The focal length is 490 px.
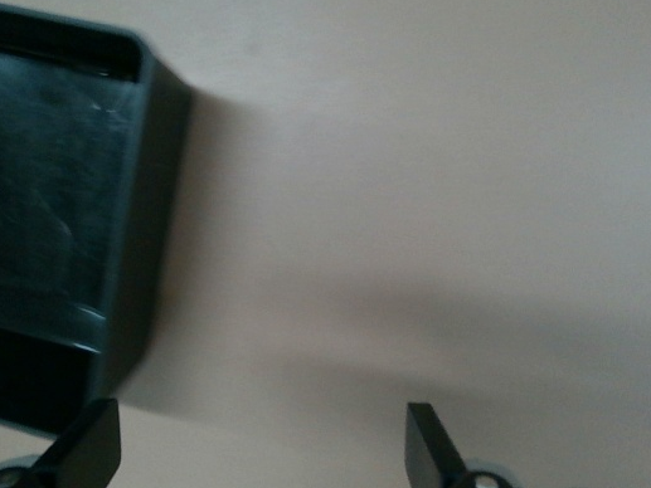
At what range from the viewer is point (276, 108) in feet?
1.142

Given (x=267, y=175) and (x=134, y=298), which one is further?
(x=267, y=175)

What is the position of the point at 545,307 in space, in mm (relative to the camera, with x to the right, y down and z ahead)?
(156, 45, 353)

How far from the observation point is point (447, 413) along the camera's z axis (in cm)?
36.6

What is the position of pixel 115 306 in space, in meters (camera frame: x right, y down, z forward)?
(-0.120, 0.036, 0.271)

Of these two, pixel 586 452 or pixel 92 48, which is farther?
pixel 586 452

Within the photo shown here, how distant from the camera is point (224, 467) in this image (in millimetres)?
382

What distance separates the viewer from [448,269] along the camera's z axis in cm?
35.4

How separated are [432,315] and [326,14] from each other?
0.744ft

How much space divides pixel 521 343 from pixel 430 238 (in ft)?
0.331

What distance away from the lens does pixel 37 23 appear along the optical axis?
277 mm

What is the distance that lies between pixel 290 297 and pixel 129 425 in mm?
169

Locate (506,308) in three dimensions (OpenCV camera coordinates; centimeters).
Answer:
(12.9, 4.6, 35.5)

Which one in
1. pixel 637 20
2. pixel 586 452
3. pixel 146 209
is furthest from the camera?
pixel 586 452

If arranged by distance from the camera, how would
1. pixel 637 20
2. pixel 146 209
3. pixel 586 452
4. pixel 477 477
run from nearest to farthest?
pixel 477 477 < pixel 146 209 < pixel 637 20 < pixel 586 452

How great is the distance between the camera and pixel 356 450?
37.4 centimetres

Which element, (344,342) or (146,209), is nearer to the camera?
(146,209)

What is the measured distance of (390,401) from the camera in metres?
0.368

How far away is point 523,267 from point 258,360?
0.671ft

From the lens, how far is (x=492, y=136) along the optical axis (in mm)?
342

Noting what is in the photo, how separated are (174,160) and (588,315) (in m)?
0.312

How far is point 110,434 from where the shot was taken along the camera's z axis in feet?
0.464

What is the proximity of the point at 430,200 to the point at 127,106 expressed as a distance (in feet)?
0.752
